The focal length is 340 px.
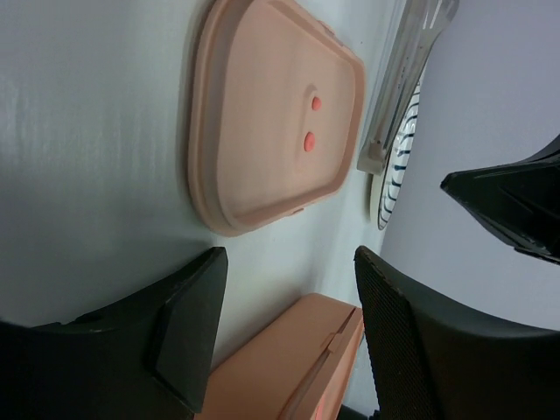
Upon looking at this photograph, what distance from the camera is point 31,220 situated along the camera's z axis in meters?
0.077

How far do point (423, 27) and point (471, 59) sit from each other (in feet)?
0.924

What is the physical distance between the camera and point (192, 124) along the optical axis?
115 mm

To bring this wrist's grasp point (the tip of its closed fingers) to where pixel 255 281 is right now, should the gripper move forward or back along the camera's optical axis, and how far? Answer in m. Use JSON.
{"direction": "forward", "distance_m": 0.045}

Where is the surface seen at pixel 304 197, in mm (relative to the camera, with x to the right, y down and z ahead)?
(13, -8, 218)

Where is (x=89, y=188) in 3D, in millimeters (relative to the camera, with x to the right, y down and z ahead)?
(-50, -6, 87)

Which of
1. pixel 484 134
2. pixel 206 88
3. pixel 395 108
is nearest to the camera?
pixel 206 88

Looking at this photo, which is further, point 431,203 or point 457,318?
point 431,203

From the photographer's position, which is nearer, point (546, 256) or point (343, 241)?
point (546, 256)

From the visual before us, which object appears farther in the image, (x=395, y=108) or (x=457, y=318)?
(x=395, y=108)

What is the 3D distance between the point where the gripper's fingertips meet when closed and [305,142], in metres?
0.079

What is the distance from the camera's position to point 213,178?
0.400 ft

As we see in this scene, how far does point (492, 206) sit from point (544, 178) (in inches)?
1.52

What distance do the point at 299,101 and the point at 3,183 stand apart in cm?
14.0

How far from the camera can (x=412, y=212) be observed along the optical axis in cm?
70.7

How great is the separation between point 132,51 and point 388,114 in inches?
11.09

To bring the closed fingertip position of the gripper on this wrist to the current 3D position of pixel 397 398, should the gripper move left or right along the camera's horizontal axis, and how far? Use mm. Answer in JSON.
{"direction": "right", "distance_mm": 29}

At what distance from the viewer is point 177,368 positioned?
0.299ft

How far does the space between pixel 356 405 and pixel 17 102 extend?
36.21 inches

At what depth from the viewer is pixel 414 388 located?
0.252 feet

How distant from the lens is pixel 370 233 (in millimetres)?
515

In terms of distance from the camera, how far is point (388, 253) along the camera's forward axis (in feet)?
2.433

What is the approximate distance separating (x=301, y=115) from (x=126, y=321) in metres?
0.146

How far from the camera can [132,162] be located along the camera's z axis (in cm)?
9.7

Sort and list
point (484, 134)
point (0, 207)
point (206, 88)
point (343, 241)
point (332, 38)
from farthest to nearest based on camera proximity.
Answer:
point (484, 134)
point (343, 241)
point (332, 38)
point (206, 88)
point (0, 207)

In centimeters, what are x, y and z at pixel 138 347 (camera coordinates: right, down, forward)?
(-3.0, 2.8, 6.9)

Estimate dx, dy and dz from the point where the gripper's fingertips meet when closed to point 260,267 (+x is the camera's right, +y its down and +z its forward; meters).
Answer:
(-0.015, 0.013, 0.045)
